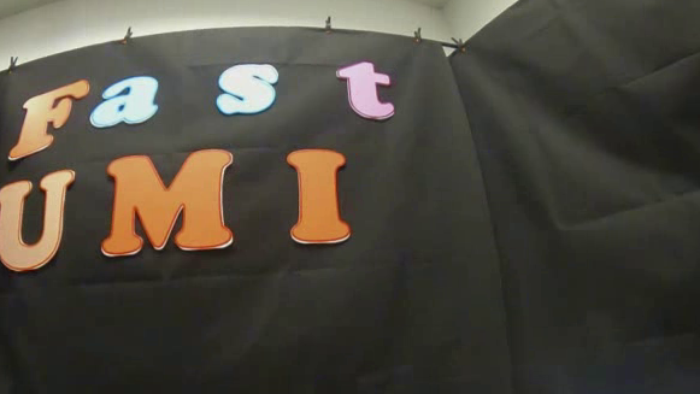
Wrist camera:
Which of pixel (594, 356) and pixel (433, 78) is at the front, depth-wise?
Pixel (594, 356)
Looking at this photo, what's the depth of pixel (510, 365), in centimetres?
Approx. 103.3 centimeters
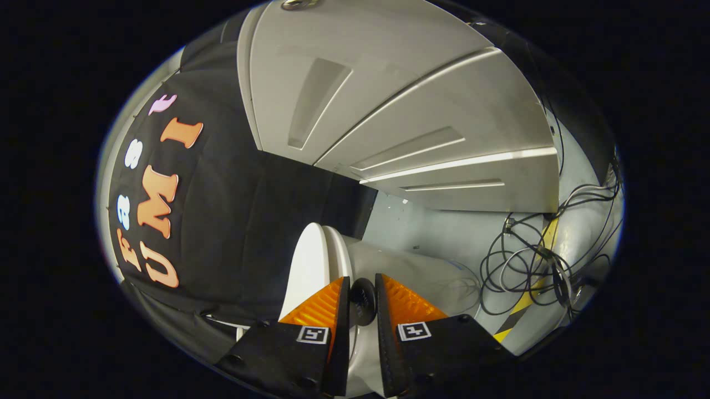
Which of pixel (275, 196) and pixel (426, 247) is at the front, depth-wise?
Pixel (426, 247)
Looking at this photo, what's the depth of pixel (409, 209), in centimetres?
Approx. 76.5 centimeters
